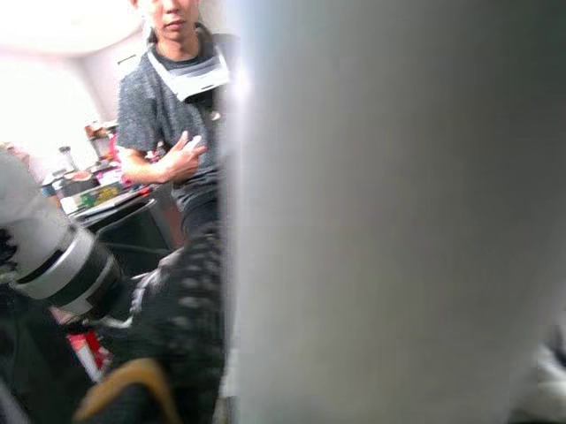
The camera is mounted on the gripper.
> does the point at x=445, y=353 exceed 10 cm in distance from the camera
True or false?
False
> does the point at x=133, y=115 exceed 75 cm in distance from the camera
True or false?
True
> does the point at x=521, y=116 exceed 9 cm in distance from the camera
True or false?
False
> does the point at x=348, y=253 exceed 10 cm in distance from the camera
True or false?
False
